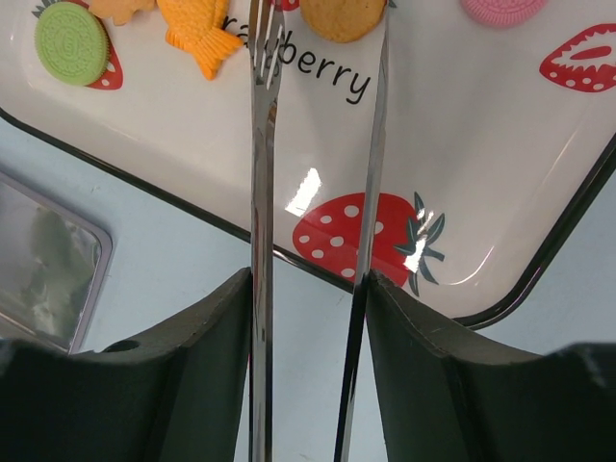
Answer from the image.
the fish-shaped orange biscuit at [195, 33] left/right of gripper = left
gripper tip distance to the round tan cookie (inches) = 5.2
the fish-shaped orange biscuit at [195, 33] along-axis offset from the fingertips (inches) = 4.9
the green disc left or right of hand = left
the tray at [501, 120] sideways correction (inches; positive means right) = +3.9
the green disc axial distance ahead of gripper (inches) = 5.6
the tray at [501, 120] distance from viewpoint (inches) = 7.6
